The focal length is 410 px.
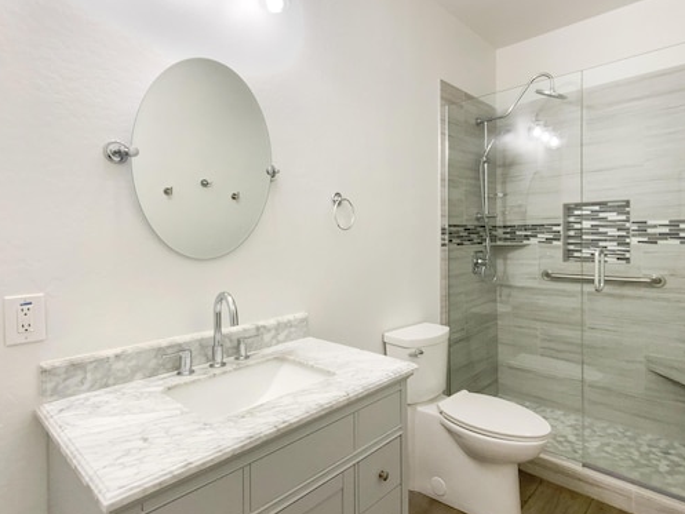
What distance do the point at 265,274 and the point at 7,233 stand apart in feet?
2.50

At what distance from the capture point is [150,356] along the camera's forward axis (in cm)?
114

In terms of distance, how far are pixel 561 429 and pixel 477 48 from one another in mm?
2461

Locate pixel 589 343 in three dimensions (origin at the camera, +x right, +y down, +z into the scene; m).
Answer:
(1.51, 0.54, 2.53)

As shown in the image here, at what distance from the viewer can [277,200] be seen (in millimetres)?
1532

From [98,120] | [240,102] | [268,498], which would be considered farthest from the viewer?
[240,102]

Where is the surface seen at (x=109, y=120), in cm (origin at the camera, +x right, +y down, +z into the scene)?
(-63, -37, 110)

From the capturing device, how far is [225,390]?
1.22 m

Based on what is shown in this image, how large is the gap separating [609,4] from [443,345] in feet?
7.34

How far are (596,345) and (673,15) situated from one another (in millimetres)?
1911

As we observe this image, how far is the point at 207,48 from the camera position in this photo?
1.33 m

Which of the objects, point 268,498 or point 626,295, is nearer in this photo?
point 268,498

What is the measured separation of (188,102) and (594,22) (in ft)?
8.70

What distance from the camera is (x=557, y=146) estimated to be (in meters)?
2.55

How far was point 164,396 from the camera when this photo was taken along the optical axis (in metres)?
1.02

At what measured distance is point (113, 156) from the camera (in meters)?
1.09

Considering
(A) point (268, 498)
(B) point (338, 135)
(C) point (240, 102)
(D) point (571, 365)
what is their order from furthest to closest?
(D) point (571, 365), (B) point (338, 135), (C) point (240, 102), (A) point (268, 498)

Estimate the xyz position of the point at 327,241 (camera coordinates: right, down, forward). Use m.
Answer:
(-0.07, -0.06, 1.73)

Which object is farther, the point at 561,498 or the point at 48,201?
the point at 561,498

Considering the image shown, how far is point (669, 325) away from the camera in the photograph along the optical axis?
2.32 m

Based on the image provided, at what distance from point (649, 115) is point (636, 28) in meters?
0.57

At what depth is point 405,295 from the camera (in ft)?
7.12

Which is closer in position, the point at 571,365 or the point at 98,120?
the point at 98,120
